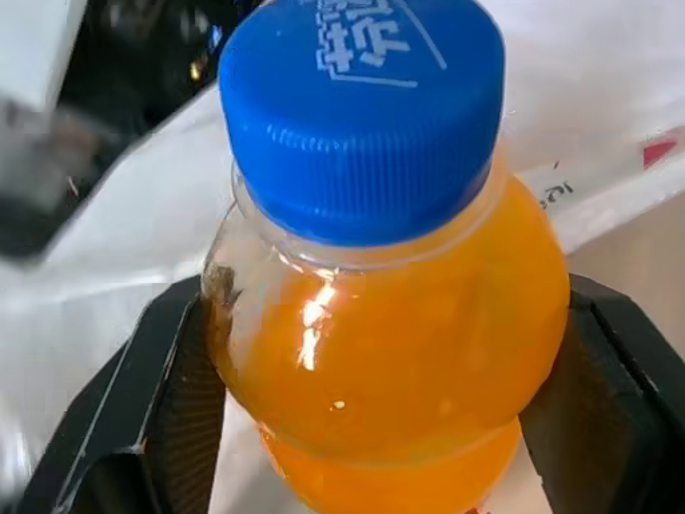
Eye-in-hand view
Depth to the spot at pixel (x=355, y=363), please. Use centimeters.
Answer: 6.6 centimeters.
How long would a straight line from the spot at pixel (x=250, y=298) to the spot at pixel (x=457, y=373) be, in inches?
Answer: 1.1 inches.
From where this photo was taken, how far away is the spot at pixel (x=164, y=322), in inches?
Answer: 2.9 inches.
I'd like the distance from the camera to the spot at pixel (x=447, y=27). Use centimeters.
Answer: 6.1 centimeters.
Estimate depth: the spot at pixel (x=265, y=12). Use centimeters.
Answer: 6.7 centimeters.
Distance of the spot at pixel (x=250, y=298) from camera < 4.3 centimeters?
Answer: No.
